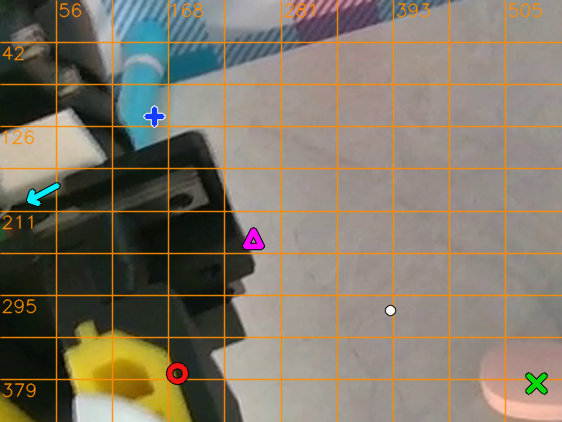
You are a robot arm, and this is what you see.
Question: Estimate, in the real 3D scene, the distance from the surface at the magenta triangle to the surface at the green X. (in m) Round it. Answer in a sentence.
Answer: I get 0.23 m.

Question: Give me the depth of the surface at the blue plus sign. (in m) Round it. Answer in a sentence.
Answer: It's roughly 0.68 m from the lens.

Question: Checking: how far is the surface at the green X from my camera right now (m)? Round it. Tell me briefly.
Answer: 0.40 m.

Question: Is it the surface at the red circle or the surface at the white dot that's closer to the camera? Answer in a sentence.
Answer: That's the surface at the red circle.

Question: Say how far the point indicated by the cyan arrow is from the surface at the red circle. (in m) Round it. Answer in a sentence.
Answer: It comes to 0.06 m.

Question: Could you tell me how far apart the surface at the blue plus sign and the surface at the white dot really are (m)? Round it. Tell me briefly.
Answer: Around 0.30 m, point to point.

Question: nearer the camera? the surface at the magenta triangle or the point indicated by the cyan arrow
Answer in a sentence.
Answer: The point indicated by the cyan arrow is nearer.

